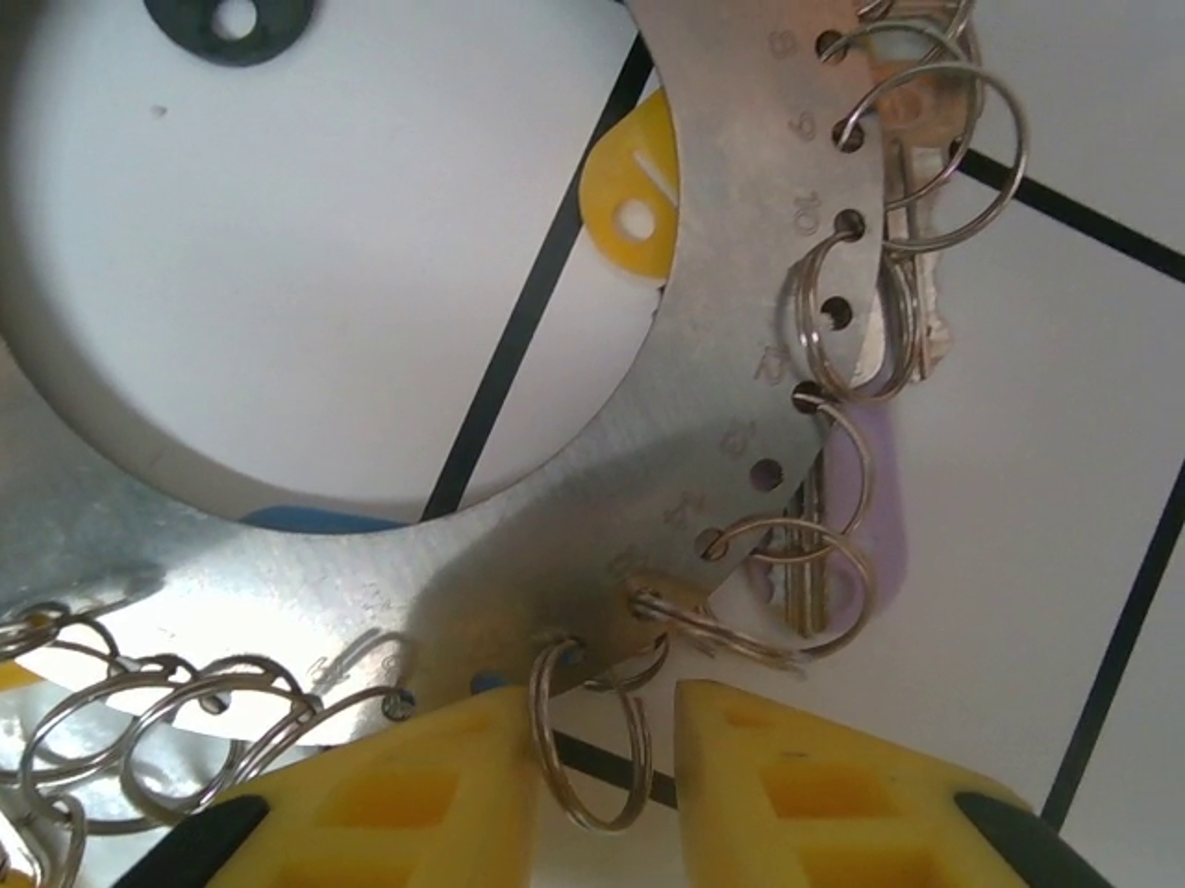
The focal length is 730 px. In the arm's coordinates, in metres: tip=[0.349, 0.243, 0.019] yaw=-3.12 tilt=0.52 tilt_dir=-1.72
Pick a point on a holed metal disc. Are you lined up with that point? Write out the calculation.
Holed metal disc: pixel (223, 555)
Where the gripper would land: (605, 713)
Offset right in the image ≈ -0.050 m
Offset up in the image ≈ 0.021 m
Image right, in the arm's axes = (cos(yaw), sin(yaw)) = (cos(-3.12), sin(-3.12)) = (-1.000, -0.022)
Image up, in the arm's axes = (-sin(yaw), cos(yaw)) = (0.022, -1.000)
Move = offset right × image right + offset up × image up = -0.050 × (-1.000, -0.022) + 0.021 × (0.022, -1.000) = (0.050, -0.020) m
New position = tip + move = (0.349, 0.243) + (0.050, -0.020) = (0.399, 0.223) m
Length of the move = √(0.050² + (-0.020)²) = 0.054 m
Lined up (within 0.02 m)? 0.054 ≥ 0.02, so no
